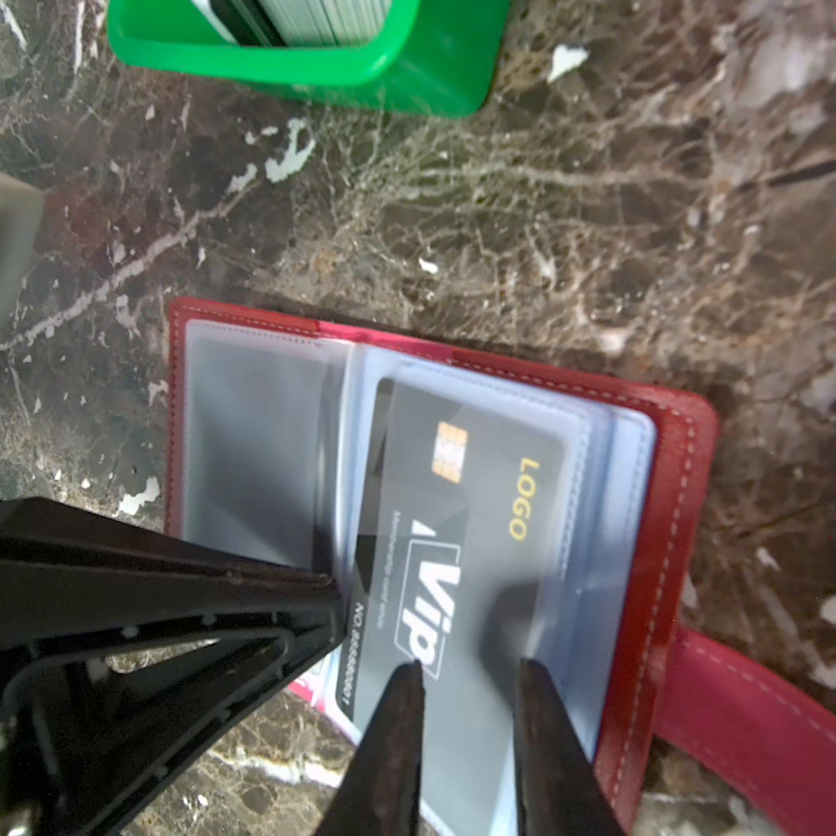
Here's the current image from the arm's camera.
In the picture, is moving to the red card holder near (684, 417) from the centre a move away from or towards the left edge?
away from
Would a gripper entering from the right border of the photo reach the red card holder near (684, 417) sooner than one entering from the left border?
yes
